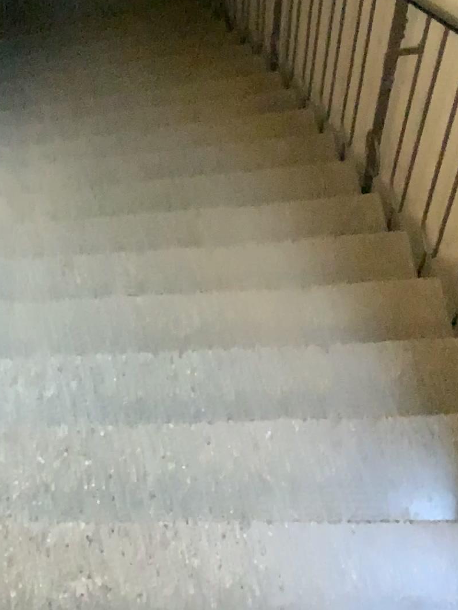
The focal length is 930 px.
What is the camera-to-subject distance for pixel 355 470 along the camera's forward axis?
2134 mm

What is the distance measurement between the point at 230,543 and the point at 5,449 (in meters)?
0.62

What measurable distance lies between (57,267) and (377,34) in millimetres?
1428

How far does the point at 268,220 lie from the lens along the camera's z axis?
11.1 feet

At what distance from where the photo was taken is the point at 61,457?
217cm

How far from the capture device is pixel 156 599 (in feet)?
5.79

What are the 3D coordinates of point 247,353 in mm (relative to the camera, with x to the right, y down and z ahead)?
(50, 135, 2576)

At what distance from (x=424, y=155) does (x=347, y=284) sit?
1.59 ft

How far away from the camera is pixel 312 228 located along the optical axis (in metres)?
3.29

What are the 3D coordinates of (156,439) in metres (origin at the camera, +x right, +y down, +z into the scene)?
(-0.17, 0.32, 2.22)

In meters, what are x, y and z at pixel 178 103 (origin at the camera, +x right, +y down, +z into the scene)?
(-0.26, -1.03, 4.69)

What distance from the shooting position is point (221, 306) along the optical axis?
111 inches

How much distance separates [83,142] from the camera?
422 cm

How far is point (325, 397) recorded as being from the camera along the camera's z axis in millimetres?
2381

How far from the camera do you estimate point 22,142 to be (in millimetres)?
4234
